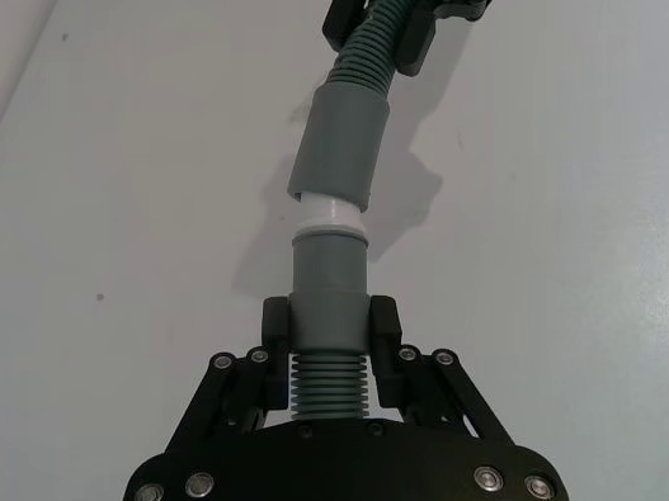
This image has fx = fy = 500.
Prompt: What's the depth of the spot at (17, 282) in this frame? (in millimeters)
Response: ~350 mm.

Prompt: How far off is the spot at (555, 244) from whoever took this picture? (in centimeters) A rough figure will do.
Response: ~30 cm.

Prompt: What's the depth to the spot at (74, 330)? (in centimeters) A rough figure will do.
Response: ~32 cm.

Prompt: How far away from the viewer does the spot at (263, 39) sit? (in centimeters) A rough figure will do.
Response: ~45 cm.

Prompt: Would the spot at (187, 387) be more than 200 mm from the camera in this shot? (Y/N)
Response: Y.

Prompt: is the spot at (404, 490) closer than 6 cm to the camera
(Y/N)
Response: N.

